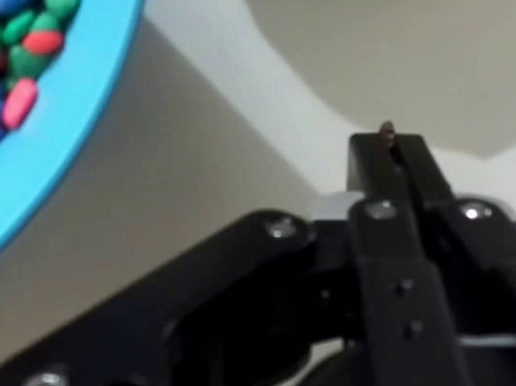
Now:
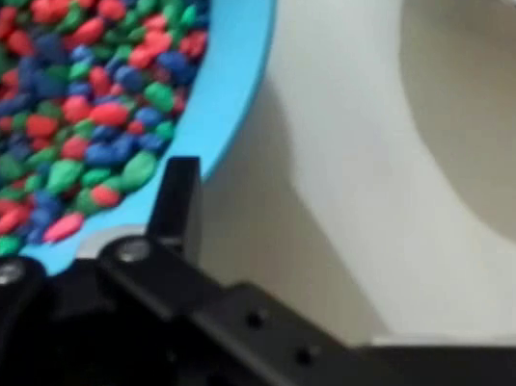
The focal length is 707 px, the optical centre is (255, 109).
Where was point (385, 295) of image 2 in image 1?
hidden
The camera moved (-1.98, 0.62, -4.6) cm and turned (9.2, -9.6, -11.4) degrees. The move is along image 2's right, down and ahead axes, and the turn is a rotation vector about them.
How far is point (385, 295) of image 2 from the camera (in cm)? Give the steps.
Same point in image 1: hidden, so can't triangulate
Estimated depth ≈ 24.9 cm
